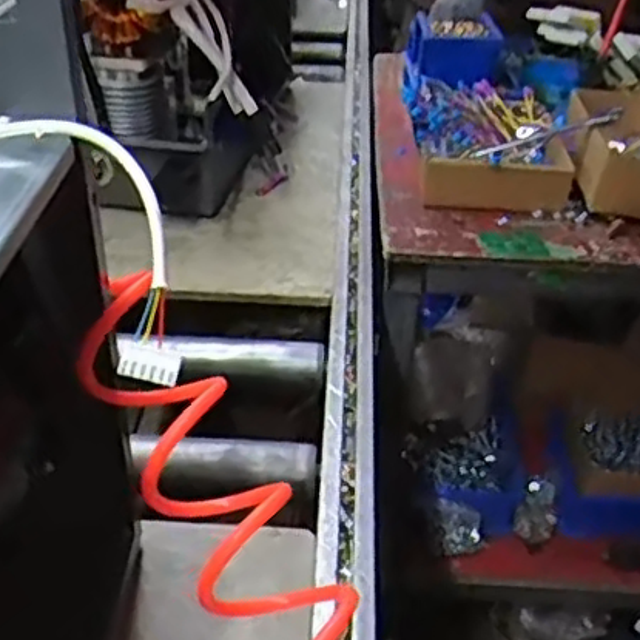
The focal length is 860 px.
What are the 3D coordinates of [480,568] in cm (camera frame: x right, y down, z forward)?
(21.3, 33.0, 113.5)

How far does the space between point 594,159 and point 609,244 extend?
0.099 meters

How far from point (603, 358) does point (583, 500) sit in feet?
0.694

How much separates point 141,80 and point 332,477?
1.883ft

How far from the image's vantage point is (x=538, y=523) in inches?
46.61

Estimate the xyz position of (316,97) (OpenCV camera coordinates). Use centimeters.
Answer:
(-0.5, -33.5, 132.6)

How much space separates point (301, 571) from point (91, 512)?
0.142m

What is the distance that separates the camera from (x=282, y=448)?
0.685 m

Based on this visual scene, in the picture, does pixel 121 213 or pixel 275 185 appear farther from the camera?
pixel 275 185

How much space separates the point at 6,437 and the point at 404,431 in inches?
35.21

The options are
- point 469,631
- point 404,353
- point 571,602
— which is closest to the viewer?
point 404,353

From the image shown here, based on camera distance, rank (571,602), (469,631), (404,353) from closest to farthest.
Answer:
(404,353), (571,602), (469,631)

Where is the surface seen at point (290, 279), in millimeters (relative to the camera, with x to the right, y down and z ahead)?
(-30, -41, 883)

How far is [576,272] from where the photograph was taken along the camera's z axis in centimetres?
89.5

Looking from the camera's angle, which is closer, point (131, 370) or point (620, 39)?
point (131, 370)

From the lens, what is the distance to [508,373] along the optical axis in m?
1.369

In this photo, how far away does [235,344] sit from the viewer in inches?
31.77

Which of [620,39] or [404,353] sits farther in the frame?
[620,39]

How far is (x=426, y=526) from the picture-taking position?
1198 millimetres

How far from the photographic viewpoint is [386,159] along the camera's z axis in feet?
3.488

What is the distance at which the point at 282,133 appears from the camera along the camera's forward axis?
1.203 meters

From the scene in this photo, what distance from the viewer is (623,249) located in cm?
88.9

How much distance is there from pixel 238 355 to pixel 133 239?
0.202 m
